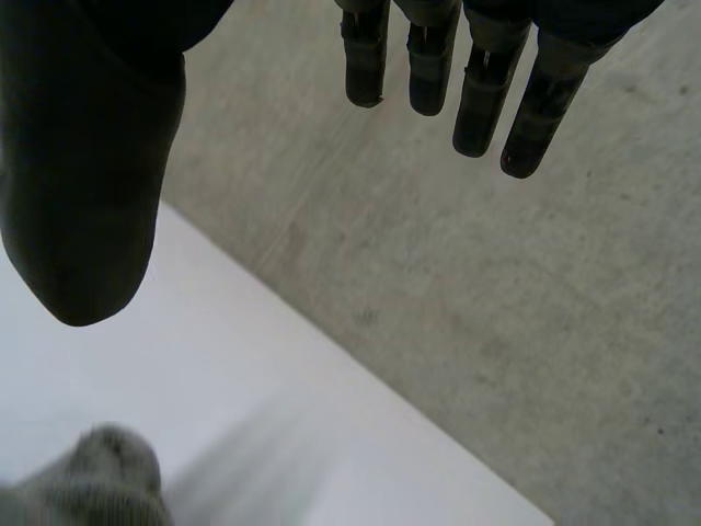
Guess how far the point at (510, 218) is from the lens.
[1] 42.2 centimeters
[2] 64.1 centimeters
[2]

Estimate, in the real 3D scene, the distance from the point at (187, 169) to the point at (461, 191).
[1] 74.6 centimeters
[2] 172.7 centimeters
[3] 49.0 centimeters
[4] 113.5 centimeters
[3]

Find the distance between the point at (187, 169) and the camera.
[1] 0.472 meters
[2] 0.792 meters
[2]

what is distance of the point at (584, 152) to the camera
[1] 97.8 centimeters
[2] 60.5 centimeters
[2]

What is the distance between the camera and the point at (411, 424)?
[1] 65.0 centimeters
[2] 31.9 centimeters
[1]

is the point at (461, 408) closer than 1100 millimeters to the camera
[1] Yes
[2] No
[1]

